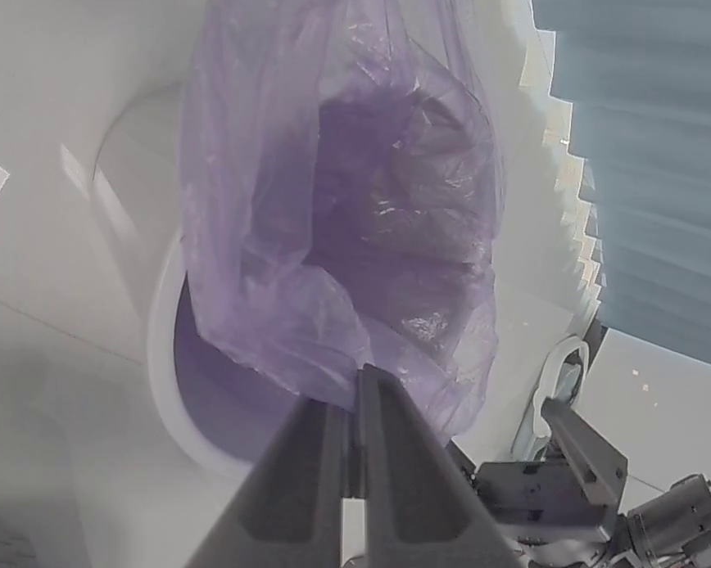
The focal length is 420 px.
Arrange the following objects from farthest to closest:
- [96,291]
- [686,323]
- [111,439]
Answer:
[686,323], [111,439], [96,291]

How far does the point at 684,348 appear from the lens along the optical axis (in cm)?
149.3

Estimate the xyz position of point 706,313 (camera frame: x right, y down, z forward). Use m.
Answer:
(1.105, 0.164, 1.156)

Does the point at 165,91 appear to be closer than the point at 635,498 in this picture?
Yes

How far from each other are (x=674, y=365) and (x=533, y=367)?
29.43 inches

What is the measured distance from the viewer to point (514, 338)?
117.5cm

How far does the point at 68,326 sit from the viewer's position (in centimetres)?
35.2

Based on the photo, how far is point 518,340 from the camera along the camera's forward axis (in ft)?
3.975

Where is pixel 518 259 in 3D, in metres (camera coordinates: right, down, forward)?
(0.392, -0.048, 1.002)

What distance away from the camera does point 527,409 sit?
1.562m

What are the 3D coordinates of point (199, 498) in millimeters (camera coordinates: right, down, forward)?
(-212, 312, 576)

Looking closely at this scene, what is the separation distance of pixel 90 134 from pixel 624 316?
1868mm

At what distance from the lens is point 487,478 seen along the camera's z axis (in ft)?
0.911

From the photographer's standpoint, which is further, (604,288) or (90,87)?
(604,288)

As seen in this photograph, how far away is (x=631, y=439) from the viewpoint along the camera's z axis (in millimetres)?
1639

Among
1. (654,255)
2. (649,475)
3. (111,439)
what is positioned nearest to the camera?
(111,439)

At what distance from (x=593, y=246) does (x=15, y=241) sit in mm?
1485

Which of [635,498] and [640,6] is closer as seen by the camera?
[640,6]

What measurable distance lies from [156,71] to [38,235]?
0.169 meters

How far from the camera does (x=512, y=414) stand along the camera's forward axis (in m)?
1.458

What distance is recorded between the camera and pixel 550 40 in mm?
682

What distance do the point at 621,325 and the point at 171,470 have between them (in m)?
1.797

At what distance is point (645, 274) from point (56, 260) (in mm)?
1451
